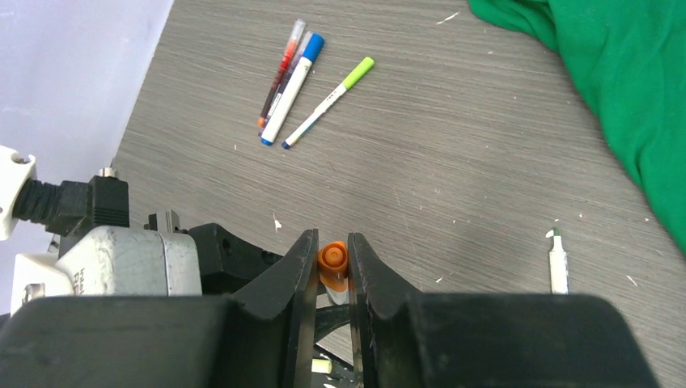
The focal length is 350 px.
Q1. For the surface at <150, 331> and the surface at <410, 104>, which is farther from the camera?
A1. The surface at <410, 104>.

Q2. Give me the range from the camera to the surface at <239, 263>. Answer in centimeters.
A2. 14.7 centimeters.

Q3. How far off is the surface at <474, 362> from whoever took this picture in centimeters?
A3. 3.0 centimeters.

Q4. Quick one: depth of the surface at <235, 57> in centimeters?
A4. 47.3 centimeters.

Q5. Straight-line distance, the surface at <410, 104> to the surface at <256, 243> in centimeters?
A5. 23.6 centimeters.

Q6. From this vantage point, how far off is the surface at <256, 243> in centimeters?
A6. 41.8 centimeters.

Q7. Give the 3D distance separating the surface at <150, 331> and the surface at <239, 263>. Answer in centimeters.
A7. 11.9 centimeters.

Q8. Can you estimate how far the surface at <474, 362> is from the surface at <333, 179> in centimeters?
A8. 36.3 centimeters.

